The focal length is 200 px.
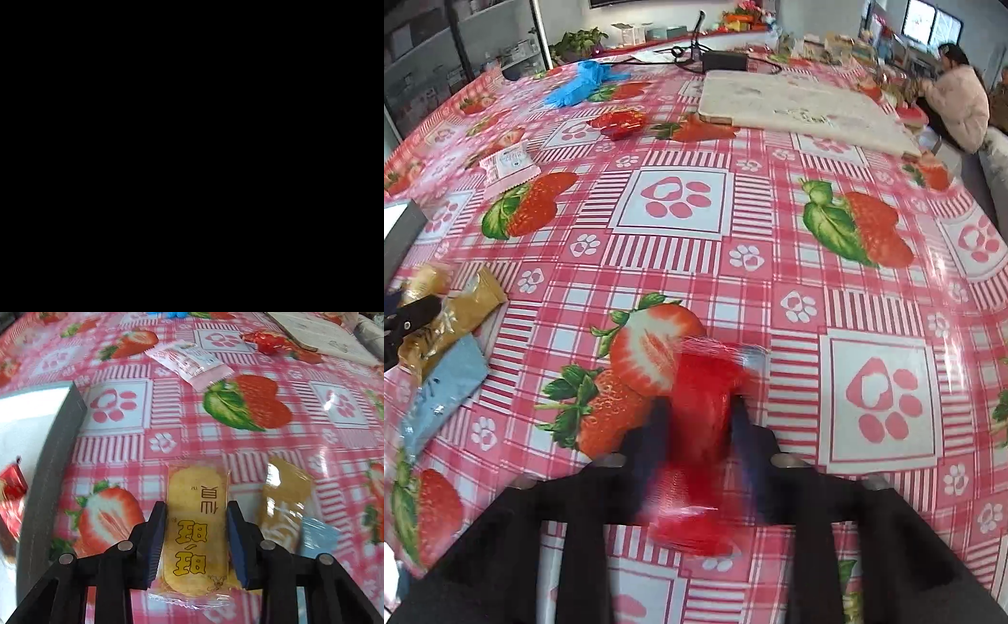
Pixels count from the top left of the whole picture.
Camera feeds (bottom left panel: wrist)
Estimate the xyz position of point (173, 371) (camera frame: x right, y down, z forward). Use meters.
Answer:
(-0.020, -0.100, 0.193)

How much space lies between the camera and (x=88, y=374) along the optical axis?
19.3cm

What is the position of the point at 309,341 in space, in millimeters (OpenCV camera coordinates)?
(192, -203, 237)

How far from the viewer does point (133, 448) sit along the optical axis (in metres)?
0.15

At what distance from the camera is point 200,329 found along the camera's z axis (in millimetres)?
246

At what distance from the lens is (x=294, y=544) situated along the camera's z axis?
108 mm

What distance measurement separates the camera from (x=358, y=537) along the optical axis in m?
0.12

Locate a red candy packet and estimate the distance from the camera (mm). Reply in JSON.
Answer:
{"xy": [266, 340], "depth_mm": 198}

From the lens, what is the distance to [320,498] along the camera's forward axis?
0.435ft

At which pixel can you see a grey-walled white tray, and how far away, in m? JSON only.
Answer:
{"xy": [49, 463], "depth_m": 0.115}

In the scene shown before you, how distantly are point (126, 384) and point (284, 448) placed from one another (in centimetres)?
16.1

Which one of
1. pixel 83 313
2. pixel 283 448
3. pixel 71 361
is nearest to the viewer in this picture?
pixel 283 448

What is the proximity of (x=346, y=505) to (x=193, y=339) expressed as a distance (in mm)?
260

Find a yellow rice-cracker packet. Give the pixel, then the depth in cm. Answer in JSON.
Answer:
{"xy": [195, 495], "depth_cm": 11.7}

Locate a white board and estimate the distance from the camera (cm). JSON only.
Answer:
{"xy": [315, 328], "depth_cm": 27.2}

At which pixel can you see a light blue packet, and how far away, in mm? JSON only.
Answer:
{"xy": [319, 537], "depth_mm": 112}

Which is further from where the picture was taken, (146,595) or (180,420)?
(180,420)

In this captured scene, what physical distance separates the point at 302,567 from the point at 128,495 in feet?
0.37

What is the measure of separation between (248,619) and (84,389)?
247mm

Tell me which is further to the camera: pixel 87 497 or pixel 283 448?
pixel 283 448

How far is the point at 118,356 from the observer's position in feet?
0.68

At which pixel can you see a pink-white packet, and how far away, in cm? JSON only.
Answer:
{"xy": [190, 361], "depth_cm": 17.3}

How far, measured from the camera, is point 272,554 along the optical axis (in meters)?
0.07
